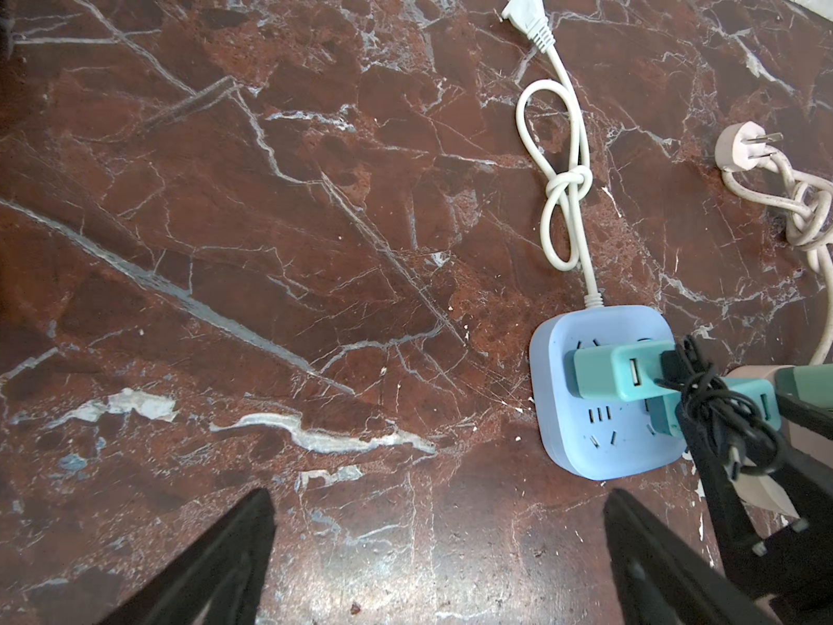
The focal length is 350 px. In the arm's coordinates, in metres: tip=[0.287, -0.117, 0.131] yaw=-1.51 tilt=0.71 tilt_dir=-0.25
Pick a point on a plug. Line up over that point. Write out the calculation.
Plug: at (740, 148)
Spot straight below the gripper: (385, 446)
Offset right in the picture ~ 0.282 m
Offset up in the picture ~ 0.212 m
Picture right, in the arm's axes = (cos(yaw), sin(yaw)) = (cos(-1.51), sin(-1.51)) = (0.061, -0.998)
Picture up, in the arm's axes = (-sin(yaw), cos(yaw)) = (0.998, 0.061)
Move = offset right * picture right + offset up * picture up = 0.282 * (0.061, -0.998) + 0.212 * (0.998, 0.061) = (0.229, -0.269) m
New position = tip + move = (0.287, -0.117) + (0.229, -0.269) = (0.516, -0.386) m
Distance to move = sqrt(0.229**2 + (-0.269)**2) = 0.353 m
Lined up to begin with (within 0.02 m)? 0.353 >= 0.02, so no
